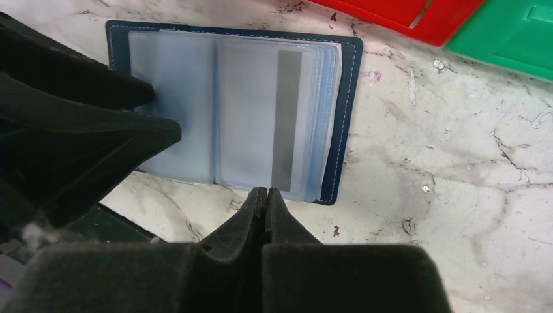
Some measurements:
Question: With the camera at the origin and axes x right, y up, z forward, what are the coordinates of the dark grey strip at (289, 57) in inches?
Answer: (0.2, 2.2, 6.2)

